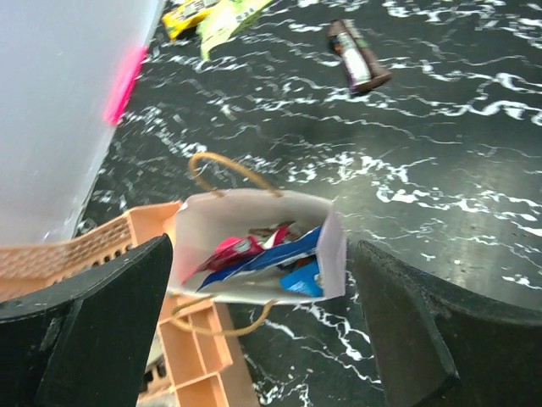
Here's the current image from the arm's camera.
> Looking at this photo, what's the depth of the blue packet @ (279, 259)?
31.5 centimetres
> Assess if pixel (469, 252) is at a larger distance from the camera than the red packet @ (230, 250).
yes
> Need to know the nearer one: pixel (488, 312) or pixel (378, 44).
pixel (488, 312)
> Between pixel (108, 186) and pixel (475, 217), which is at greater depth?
pixel (108, 186)
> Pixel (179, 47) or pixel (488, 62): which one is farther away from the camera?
pixel (179, 47)
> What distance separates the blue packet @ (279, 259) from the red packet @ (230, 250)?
4.7 centimetres
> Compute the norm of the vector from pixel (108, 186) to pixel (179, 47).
29.0 centimetres
